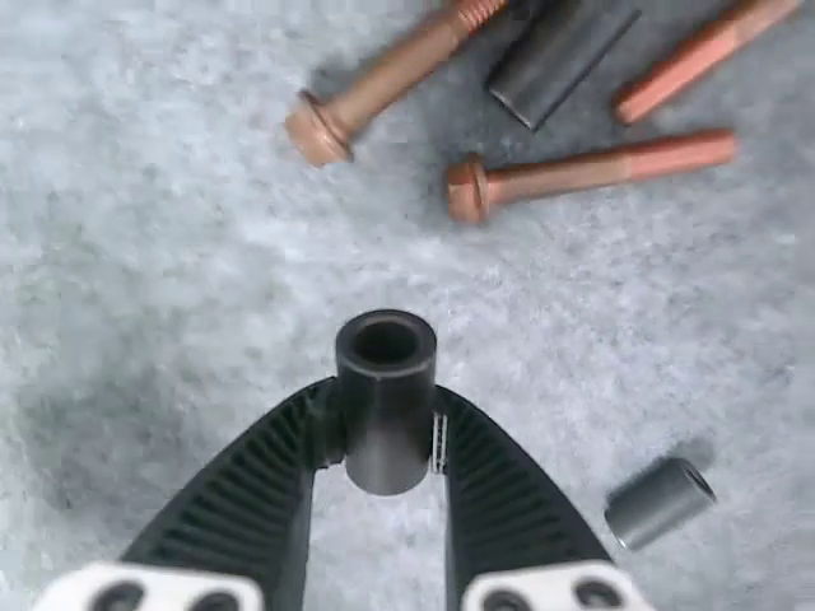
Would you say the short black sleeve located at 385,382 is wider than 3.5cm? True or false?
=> false
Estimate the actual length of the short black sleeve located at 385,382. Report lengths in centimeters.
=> 4.1cm
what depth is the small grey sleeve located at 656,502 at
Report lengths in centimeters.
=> 19.4cm
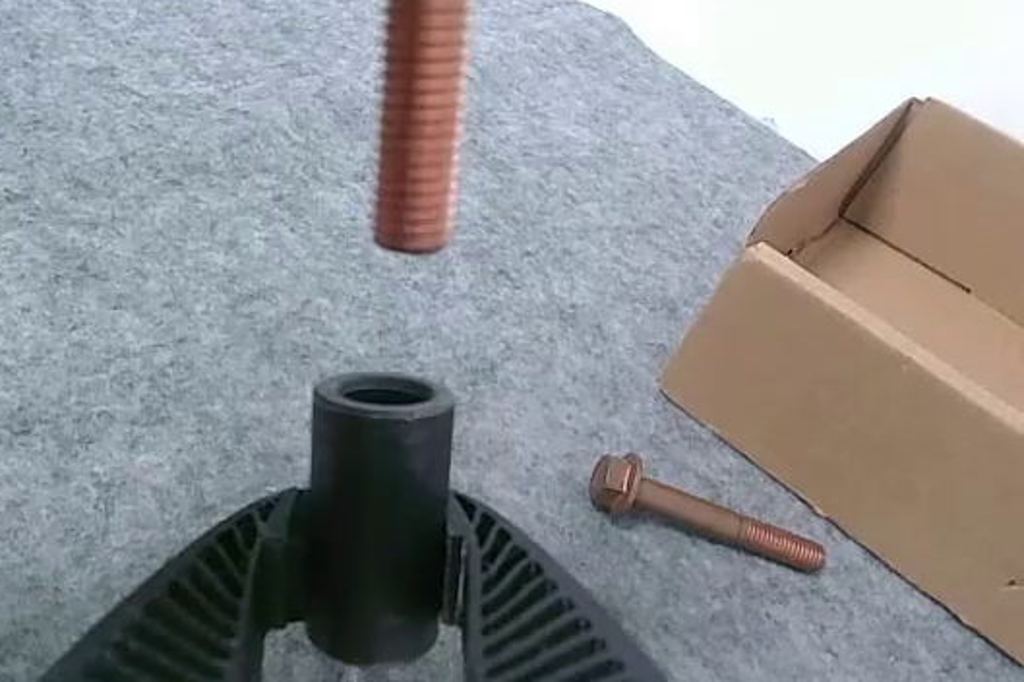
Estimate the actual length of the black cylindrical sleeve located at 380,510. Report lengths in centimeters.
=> 4.2cm
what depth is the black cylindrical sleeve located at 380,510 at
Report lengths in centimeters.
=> 11.9cm
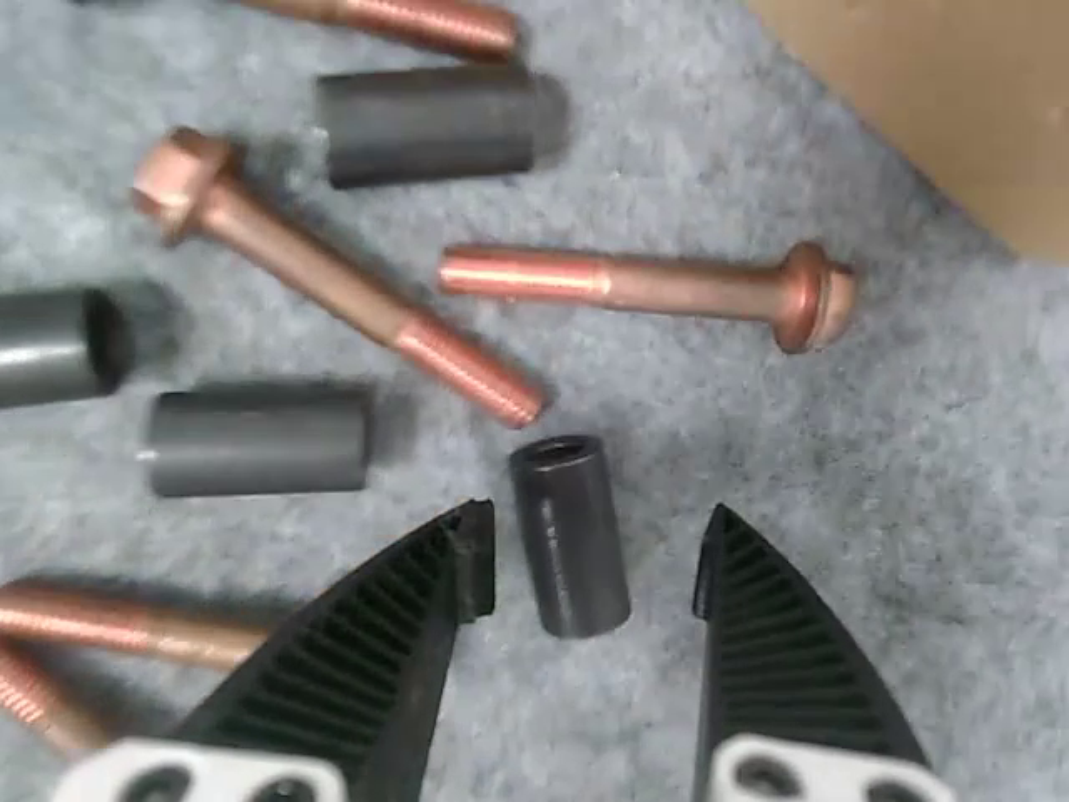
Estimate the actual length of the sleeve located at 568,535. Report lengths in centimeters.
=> 3.7cm
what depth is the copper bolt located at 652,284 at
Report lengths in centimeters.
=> 13.7cm
